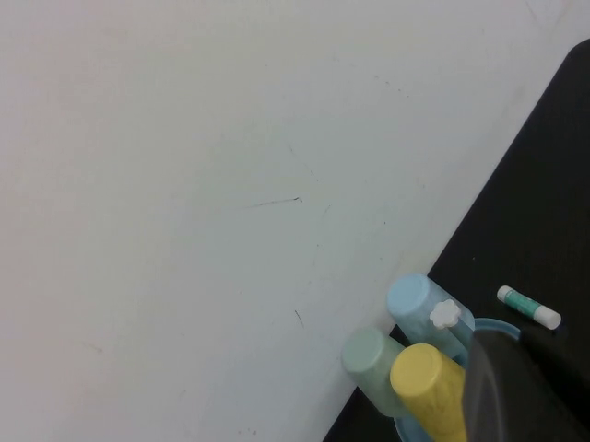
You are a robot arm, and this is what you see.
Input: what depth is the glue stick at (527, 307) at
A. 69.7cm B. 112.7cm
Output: A.
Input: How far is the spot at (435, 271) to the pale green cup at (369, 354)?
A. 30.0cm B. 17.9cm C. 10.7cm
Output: A.
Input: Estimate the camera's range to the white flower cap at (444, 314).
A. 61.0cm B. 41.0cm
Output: A.
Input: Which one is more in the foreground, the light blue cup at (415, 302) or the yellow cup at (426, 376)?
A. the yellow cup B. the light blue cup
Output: A.
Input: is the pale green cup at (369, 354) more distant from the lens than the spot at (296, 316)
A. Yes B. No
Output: B.
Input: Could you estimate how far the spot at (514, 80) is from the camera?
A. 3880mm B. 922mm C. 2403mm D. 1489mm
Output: B.
